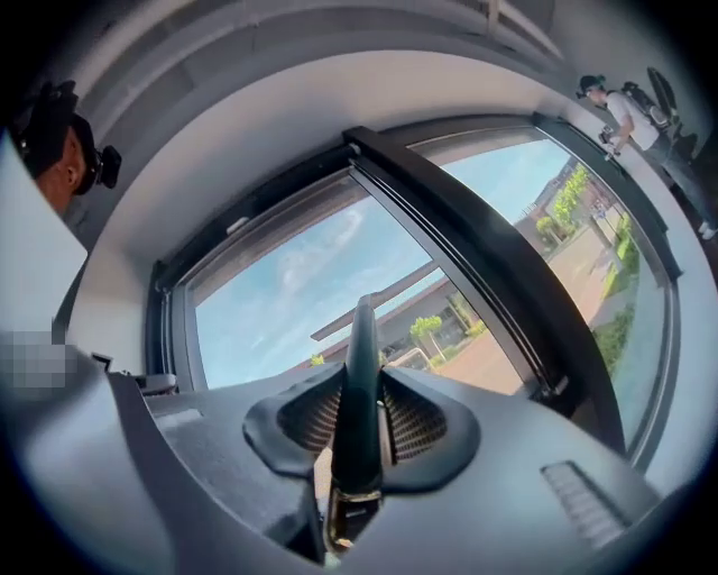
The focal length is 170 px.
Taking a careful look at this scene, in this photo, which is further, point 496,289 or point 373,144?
point 373,144

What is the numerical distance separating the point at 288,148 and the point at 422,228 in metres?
0.480

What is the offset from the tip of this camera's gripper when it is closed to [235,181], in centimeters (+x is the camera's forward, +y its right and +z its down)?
(30.5, -39.9, -38.2)

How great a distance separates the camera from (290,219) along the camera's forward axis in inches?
19.65

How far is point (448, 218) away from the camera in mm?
289

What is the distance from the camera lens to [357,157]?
16.67 inches

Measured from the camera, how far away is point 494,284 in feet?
0.798

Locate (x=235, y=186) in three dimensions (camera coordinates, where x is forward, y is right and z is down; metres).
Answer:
(0.424, -0.413, -0.317)

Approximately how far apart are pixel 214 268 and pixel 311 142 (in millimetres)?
541

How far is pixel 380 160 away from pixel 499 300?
16.27 inches

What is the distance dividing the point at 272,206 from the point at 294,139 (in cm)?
22.9

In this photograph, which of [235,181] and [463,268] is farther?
[235,181]

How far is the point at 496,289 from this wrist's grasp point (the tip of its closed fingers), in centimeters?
26.8

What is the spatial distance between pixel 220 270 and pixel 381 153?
62.5 centimetres

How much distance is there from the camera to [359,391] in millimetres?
92

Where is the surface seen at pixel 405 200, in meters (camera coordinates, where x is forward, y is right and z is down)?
(0.337, 0.090, -0.183)

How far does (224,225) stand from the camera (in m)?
0.396

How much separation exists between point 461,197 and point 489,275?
0.513 ft

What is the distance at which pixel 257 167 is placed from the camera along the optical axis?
419 millimetres

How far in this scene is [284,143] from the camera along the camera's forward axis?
0.401 m

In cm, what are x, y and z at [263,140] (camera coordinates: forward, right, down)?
(36.4, -29.4, -42.2)

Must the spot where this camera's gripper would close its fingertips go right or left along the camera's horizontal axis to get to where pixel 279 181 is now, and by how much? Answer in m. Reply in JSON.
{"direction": "left", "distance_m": 0.229}

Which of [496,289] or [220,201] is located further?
[220,201]

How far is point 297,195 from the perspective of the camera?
0.450 m
